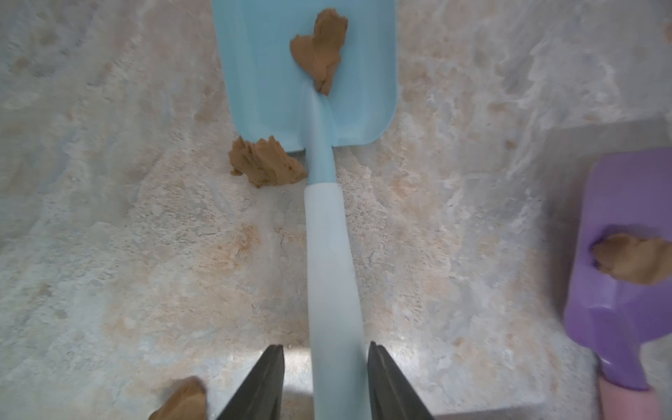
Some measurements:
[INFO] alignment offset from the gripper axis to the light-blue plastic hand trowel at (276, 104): 2.4 centimetres to the left; 8.4 centimetres up
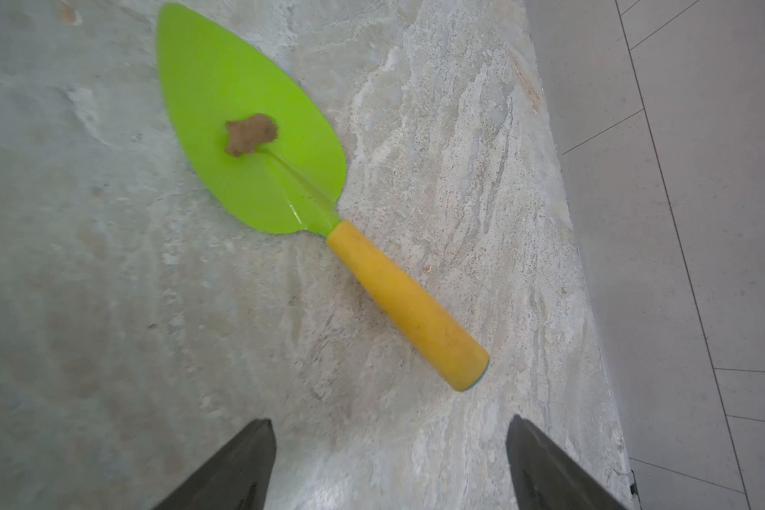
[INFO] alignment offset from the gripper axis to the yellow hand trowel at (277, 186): 5.6 centimetres to the left; 5.8 centimetres up
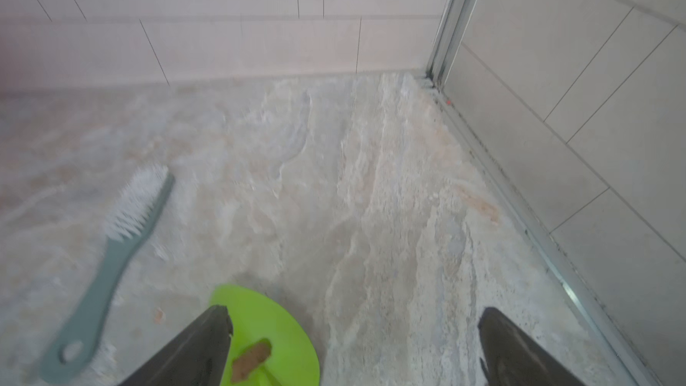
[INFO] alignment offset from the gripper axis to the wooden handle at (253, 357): 7.0 centimetres to the left; 10.4 centimetres down
